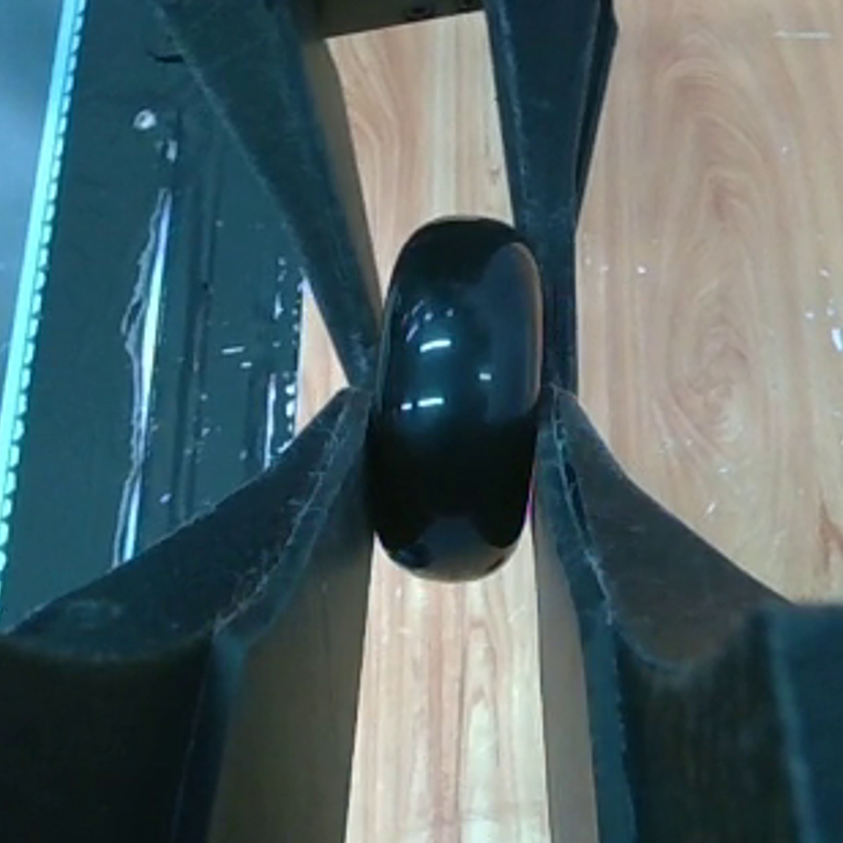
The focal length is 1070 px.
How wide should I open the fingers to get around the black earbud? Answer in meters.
0.019 metres
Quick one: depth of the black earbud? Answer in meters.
0.125 metres
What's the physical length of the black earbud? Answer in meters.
0.046 metres
